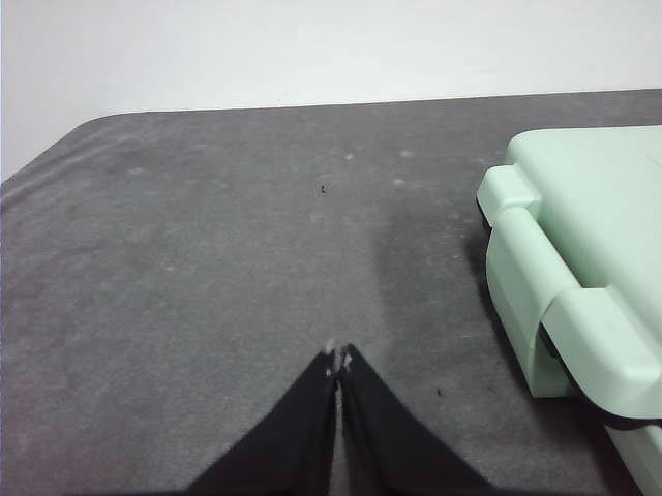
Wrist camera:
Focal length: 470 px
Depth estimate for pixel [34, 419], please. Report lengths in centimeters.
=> 25.0 cm.
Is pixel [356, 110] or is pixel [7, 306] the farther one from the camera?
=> Pixel [356, 110].
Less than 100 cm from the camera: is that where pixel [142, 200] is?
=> Yes.
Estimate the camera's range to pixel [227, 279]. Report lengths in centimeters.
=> 34.6 cm.
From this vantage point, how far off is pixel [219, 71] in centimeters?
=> 66.3 cm.
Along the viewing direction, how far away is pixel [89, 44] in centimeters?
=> 64.0 cm.
